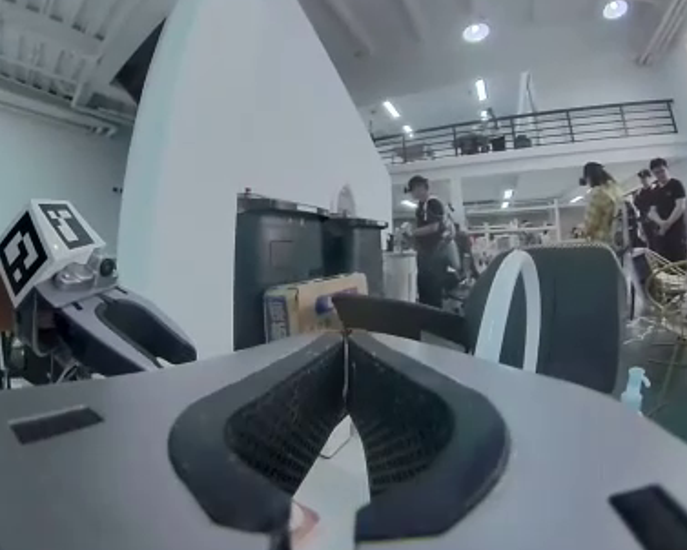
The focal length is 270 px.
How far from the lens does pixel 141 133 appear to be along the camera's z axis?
0.604 metres

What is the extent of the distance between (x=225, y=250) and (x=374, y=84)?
647.1 centimetres

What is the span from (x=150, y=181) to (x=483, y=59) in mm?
6700

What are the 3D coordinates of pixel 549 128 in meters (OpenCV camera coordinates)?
(4.263, -2.716, 4.285)

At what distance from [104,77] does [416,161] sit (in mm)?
5640

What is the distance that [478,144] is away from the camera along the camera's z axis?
16.607ft

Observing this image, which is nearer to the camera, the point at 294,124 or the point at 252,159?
the point at 252,159

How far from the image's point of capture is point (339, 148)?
2884 millimetres

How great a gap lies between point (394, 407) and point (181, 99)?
0.764 m

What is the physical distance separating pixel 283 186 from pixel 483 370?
221.8 cm

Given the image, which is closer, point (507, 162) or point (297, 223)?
point (297, 223)

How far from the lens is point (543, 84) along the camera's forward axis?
412.7cm

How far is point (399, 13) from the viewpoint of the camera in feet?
13.188

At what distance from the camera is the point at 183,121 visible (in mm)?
550

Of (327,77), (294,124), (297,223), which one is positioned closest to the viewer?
(297,223)

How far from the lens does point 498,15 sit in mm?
3535

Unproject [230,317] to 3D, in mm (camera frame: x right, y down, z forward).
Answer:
(-316, 130, 772)

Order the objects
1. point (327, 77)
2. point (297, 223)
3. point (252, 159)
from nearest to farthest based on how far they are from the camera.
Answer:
point (297, 223)
point (252, 159)
point (327, 77)

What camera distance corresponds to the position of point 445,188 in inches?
216.91

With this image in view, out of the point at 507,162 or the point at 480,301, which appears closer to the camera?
the point at 480,301

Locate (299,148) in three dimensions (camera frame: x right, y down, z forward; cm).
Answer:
(-39.7, -110.7, 224.9)

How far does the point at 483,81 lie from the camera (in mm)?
4770

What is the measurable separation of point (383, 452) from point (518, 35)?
7182mm
